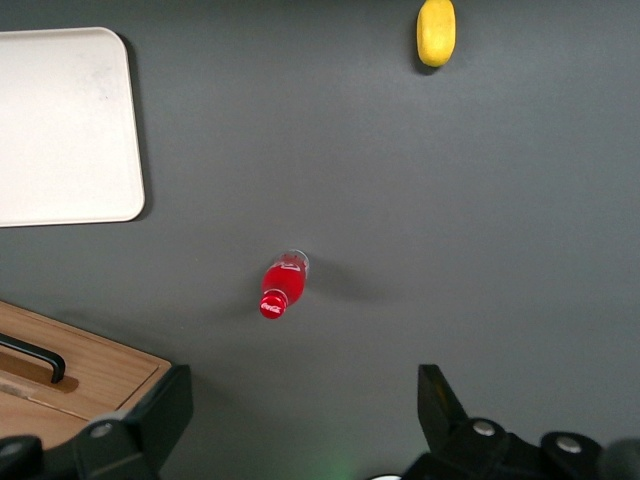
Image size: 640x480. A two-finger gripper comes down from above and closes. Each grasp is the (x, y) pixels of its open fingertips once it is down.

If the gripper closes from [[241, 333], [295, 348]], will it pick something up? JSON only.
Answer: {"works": false, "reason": "misses"}

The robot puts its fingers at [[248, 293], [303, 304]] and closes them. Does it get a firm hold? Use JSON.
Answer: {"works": true}

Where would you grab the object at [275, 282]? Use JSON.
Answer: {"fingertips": [[264, 270], [294, 322]]}

